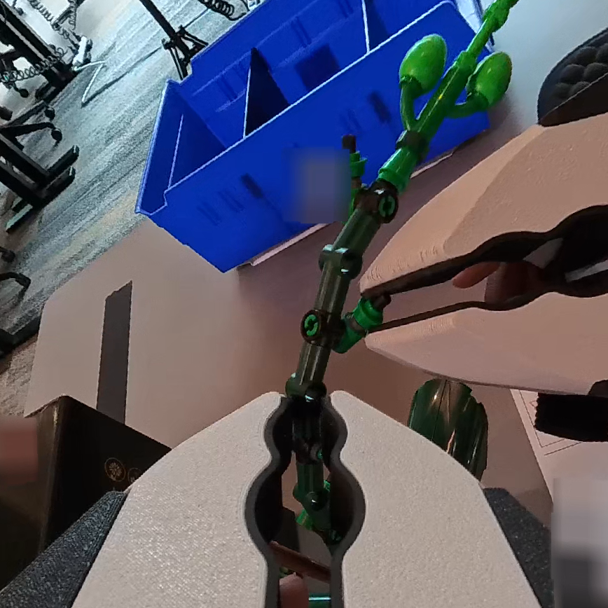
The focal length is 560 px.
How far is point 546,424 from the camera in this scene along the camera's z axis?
169 millimetres

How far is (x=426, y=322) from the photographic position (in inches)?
5.33

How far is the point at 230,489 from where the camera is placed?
9.1 cm

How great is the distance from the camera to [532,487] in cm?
29.6

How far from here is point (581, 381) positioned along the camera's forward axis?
0.445 feet

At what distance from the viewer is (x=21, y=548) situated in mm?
208

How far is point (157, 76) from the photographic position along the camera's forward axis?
3.185 meters

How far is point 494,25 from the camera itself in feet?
0.546

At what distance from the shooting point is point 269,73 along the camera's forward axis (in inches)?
25.33
